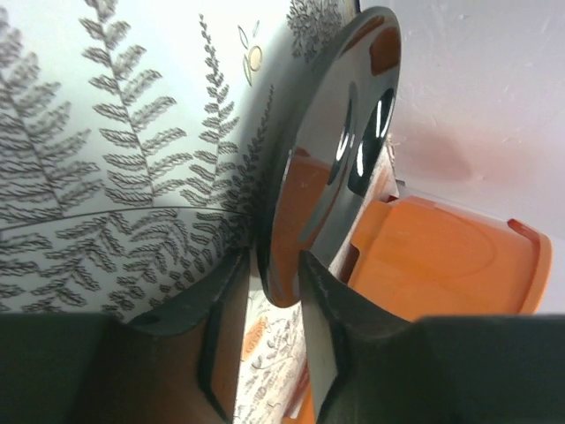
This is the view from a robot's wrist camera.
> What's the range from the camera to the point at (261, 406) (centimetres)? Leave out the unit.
30.2
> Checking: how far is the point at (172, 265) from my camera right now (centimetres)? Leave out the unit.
11.2
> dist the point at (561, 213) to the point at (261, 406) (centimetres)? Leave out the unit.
45.6
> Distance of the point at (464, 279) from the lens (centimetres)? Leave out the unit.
31.9
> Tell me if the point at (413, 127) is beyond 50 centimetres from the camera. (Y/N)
N
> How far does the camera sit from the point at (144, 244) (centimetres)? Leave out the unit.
9.7
